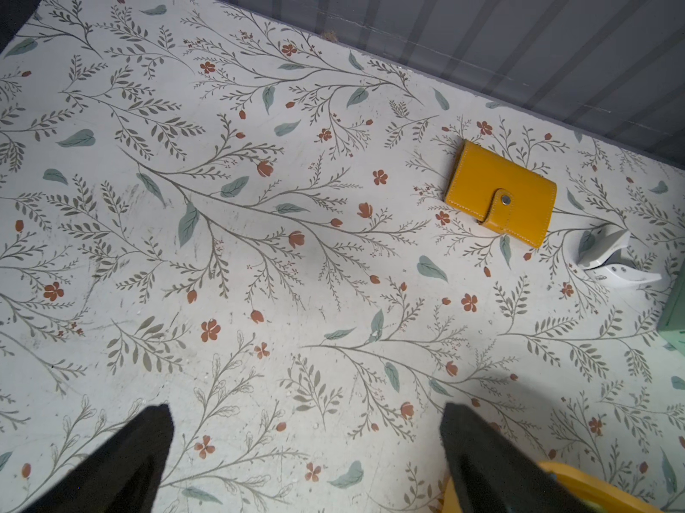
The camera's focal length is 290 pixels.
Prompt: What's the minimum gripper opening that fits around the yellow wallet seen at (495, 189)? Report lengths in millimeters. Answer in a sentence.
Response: The physical width of the yellow wallet seen at (495, 189) comes out to 104 millimeters.

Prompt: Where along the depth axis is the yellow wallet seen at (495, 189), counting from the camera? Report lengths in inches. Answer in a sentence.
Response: From the viewpoint of this photo, the yellow wallet seen at (495, 189) is 11.3 inches away.

